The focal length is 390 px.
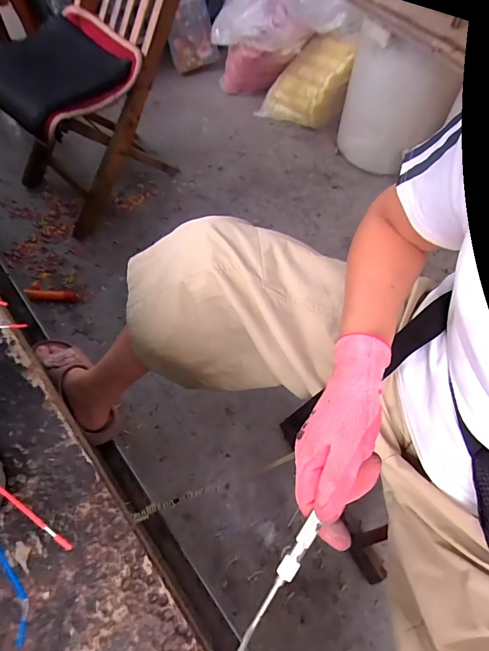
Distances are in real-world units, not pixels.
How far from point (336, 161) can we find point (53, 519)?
1375mm

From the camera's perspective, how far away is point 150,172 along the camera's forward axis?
121.3cm

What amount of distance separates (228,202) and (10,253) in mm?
658

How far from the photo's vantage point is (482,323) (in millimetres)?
282

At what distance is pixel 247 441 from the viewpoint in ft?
2.927

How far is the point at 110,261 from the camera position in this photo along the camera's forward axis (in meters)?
1.099

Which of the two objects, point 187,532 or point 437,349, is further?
point 187,532

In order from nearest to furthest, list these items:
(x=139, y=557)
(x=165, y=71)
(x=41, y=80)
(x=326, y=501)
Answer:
(x=326, y=501), (x=139, y=557), (x=41, y=80), (x=165, y=71)

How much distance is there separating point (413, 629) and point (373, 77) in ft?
3.895

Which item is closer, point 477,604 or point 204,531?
point 477,604

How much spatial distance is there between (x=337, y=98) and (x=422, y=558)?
1.373 meters

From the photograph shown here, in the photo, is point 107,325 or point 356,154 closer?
point 107,325

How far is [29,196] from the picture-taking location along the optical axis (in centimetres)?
120.6

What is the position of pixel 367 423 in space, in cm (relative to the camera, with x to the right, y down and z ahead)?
(9.2, 7.3, 28.9)

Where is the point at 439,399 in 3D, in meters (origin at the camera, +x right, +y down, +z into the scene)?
(0.197, 0.075, 0.391)

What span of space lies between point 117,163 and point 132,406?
66.1cm

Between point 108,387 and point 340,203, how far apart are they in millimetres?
948

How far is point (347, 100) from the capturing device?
1201mm

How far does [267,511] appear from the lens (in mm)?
818

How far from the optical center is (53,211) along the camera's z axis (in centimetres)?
117.6

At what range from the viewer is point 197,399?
3.101 feet

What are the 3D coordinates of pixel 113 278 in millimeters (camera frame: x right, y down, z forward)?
(-371, -134, 1090)

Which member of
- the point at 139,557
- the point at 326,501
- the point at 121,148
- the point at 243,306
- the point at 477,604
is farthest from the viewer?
the point at 121,148
